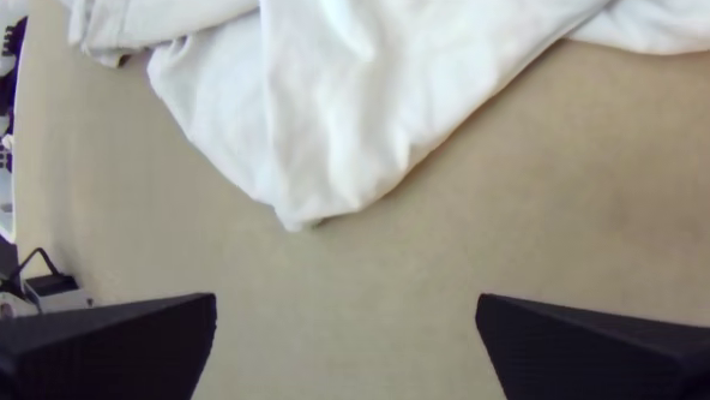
deeper object, the spot at pixel (331, 225) vs the shirt at (353, 67): the spot at pixel (331, 225)
measured depth of the spot at pixel (79, 288): 36.3 centimetres
farthest of the spot at pixel (260, 290) and the spot at pixel (284, 187): the spot at pixel (260, 290)
